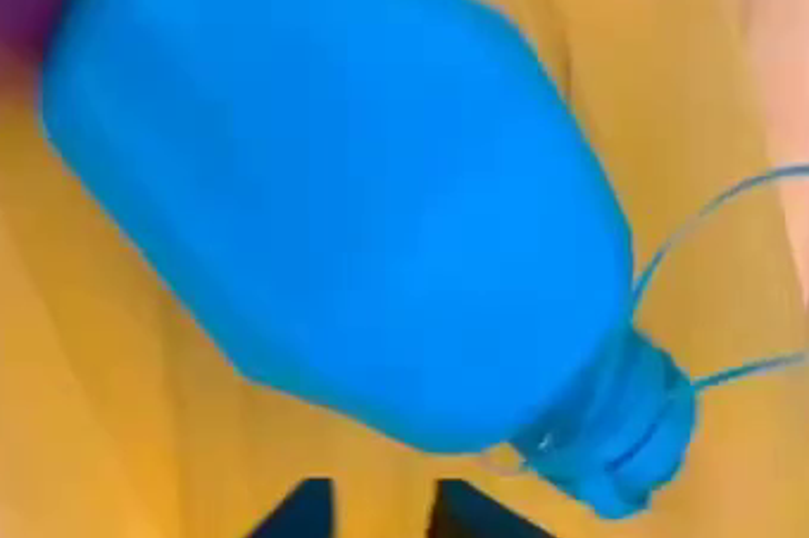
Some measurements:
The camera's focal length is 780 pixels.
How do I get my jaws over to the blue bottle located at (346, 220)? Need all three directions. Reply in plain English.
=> The gripper-frame move from the fingertips to the blue bottle located at (346, 220) is 0.4 cm left, 3.4 cm up and 4.6 cm forward.
